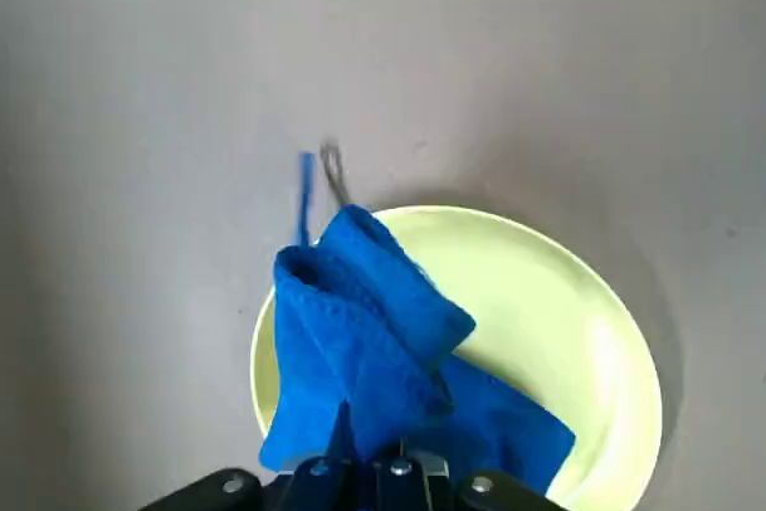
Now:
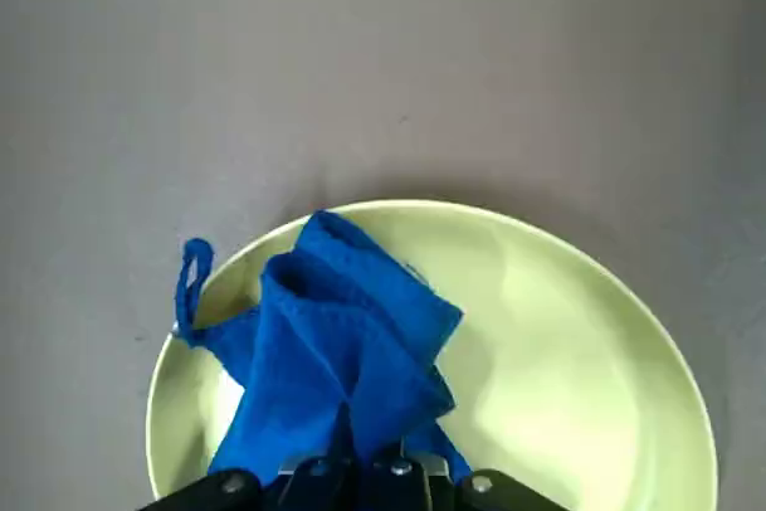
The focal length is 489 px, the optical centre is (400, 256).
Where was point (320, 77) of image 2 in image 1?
[354, 112]
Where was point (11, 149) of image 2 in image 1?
[140, 176]
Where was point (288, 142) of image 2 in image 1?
[334, 162]
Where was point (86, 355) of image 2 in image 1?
[197, 324]
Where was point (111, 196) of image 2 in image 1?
[210, 207]
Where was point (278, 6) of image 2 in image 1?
[321, 62]
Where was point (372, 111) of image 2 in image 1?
[394, 135]
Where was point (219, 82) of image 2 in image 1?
[282, 120]
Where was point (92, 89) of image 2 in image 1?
[193, 131]
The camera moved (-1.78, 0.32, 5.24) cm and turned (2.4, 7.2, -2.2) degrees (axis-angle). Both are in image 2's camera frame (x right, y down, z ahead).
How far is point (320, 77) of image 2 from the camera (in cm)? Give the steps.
Same point in image 1: (354, 112)
Lens distortion: small
Without the rotation = (354, 112) rotated by (-2.4, -7.2, 2.2) degrees = (297, 129)
Disparity in y = 129 - 77 = 52 px
Pixels from centre = 129 - 256 = -127 px
Depth = (focal length * move down - pixels from centre * move ahead) / disparity = (489 * 0.32 - (-127) * 5.24) / 52 = (156.48 - (-665.48)) / 52 = 821.96 / 52 = 15.8 cm
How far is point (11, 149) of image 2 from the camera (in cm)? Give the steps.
Same point in image 1: (140, 176)
Lens distortion: small
Without the rotation = (140, 176) rotated by (-2.4, -7.2, 2.2) degrees = (60, 180)
Disparity in x = 60 - 11 = 49 px
Pixels from centre = 60 - 400 = -340 px
Depth = (focal length * move right - pixels from centre * move ahead) / disparity = (489 * (-1.78) - (-340) * 5.24) / 49 = (-870.42 - (-1781.6)) / 49 = 911.18 / 49 = 18.6 cm
